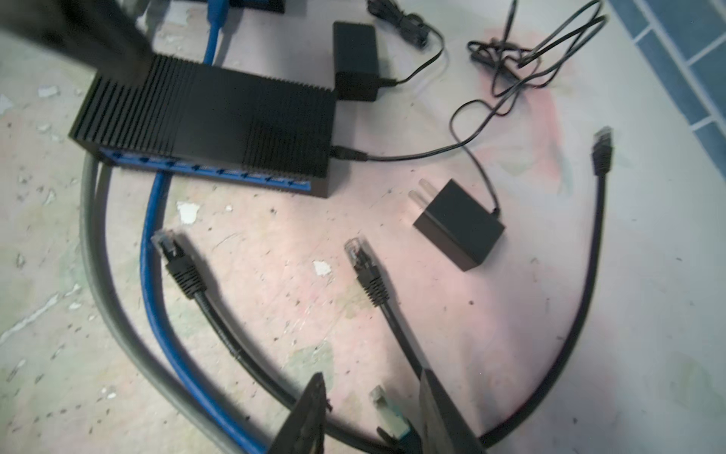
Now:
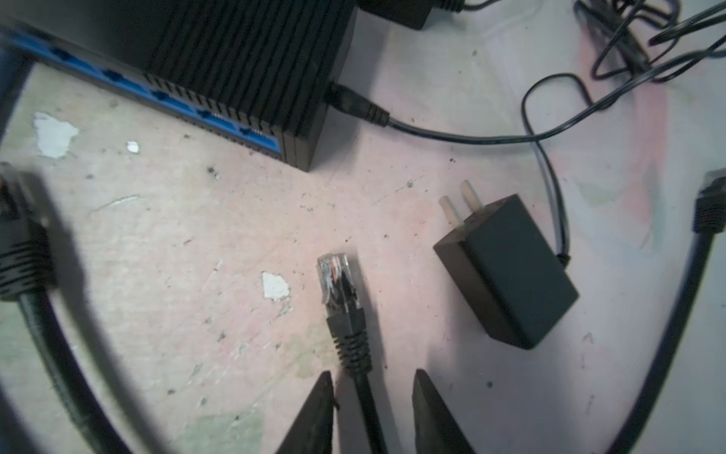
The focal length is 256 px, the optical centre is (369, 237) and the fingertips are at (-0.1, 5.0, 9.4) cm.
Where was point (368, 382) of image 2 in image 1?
[388, 306]
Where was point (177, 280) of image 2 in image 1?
[266, 275]
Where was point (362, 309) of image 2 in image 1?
[376, 266]
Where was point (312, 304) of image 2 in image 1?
[346, 273]
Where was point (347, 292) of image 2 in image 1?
[365, 258]
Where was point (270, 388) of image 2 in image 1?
[332, 327]
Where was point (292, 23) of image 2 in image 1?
[306, 121]
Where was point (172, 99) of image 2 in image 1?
[251, 176]
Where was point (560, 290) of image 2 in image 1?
[492, 227]
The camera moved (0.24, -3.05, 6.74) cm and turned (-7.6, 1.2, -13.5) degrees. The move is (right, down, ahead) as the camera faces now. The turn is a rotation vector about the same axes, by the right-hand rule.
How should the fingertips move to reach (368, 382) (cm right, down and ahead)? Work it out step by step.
Same point in image 1: (388, 306)
Lens distortion: small
With the camera's turn undone = (388, 306) rotated by (7.6, -1.2, 13.5) degrees = (370, 273)
Parallax in y = 273 − 382 = -109 px
Pixels from centre = 273 − 237 = 36 px
Depth = (focal length × move down − pixels from centre × move ahead) / parallax = (256 × (-3.05) − 36 × 6.74) / (-109) = (-780.8 − 242.64) / (-109) = -1023.44 / (-109) = 9.4 cm
Right of the camera ≈ 0.0 cm
Down from the camera ≈ 5.0 cm
From the fingertips = (right, down, depth) − fingertips = (0.0, 5.0, 9.4) − (-0.1, 5.0, 9.4) = (0.1, 0.0, 0.0) cm
Between the fingers? yes
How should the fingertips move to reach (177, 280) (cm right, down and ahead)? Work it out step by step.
Same point in image 1: (266, 275)
Lens distortion: small
With the camera's turn undone = (266, 275) rotated by (7.6, -1.2, 13.5) degrees = (258, 216)
Parallax in x = 258 − 177 = 81 px
Pixels from centre = 258 − 369 = -111 px
Depth = (focal length × move right − pixels from centre × move ahead) / parallax = (256 × 0.24 − (-111) × 6.74) / 81 = (61.44 − (-748.14)) / 81 = 809.58 / 81 = 10.0 cm
Right of the camera = (x − centre x) × depth / focal length = (177 − 369) × 10.0 / 256 = -7.5 cm
Down from the camera = (y − centre y) × depth / focal length = (280 − 237) × 10.0 / 256 = 1.7 cm
From the fingertips = (right, down, depth) − fingertips = (-7.5, 1.7, 10.0) − (-0.1, 5.0, 9.4) = (-7.4, -3.3, 0.6) cm
Between the fingers? no
